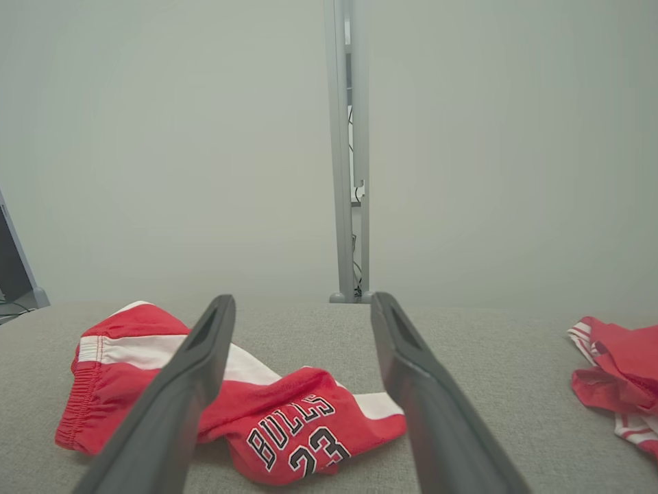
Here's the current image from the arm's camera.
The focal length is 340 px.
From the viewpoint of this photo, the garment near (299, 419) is 0.213 m away.
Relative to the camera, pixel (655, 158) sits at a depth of 0.627 m.
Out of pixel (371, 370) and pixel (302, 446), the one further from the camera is pixel (371, 370).
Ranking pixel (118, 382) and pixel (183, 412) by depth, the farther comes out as pixel (118, 382).
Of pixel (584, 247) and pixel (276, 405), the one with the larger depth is pixel (584, 247).
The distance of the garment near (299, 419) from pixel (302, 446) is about 0.016 m.
